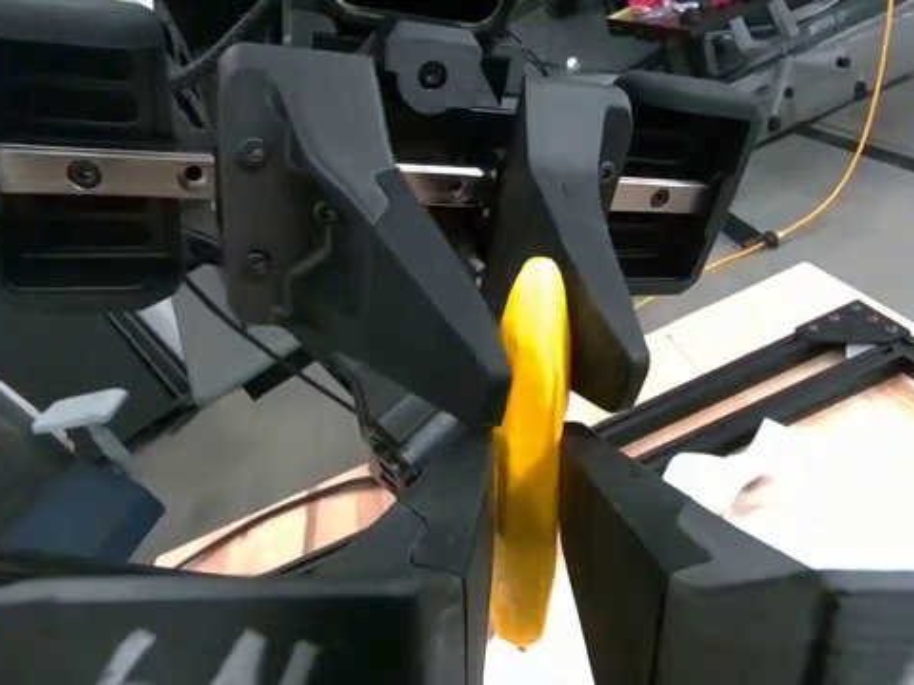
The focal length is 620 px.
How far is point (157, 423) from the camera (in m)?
3.027
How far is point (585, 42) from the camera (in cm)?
344.6
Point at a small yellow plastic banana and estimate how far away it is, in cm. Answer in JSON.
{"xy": [534, 330], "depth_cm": 9.3}
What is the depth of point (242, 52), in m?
0.111
